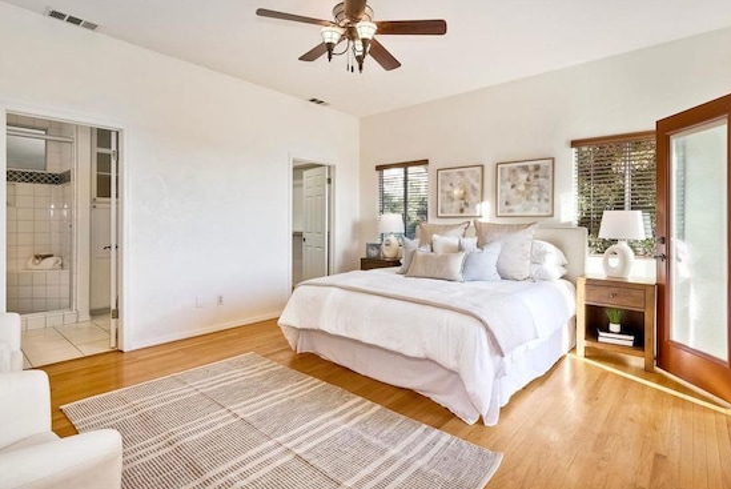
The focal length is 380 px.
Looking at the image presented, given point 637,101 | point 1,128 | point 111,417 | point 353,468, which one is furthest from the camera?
point 637,101

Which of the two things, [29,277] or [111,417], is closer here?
[111,417]

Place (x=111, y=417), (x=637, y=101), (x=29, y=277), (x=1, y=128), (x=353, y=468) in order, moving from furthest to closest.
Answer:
(x=29, y=277)
(x=637, y=101)
(x=1, y=128)
(x=111, y=417)
(x=353, y=468)

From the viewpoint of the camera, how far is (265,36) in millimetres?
3179

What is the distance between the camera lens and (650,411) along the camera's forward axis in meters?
2.36

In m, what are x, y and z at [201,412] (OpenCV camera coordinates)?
(-1.00, 1.02, 2.40)

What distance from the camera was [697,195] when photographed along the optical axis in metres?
2.71

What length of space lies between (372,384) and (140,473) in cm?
146

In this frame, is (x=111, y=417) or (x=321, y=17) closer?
(x=111, y=417)

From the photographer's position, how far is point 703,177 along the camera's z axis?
2.65 meters

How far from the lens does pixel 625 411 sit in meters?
2.37

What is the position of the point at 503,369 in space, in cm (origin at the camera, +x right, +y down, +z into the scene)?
(83, 75, 231)

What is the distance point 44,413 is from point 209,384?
4.65ft

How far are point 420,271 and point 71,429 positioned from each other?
2.58 metres

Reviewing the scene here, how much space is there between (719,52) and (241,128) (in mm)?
4464

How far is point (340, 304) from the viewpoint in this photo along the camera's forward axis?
9.46 feet

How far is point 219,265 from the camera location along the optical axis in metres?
4.18

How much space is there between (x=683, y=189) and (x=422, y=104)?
304 centimetres

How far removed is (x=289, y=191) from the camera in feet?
15.7

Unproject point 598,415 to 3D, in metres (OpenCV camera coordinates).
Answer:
(1.41, 1.03, 2.32)

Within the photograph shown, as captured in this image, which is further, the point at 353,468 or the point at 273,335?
the point at 273,335

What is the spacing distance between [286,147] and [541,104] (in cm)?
296

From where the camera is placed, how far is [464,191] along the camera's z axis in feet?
14.9
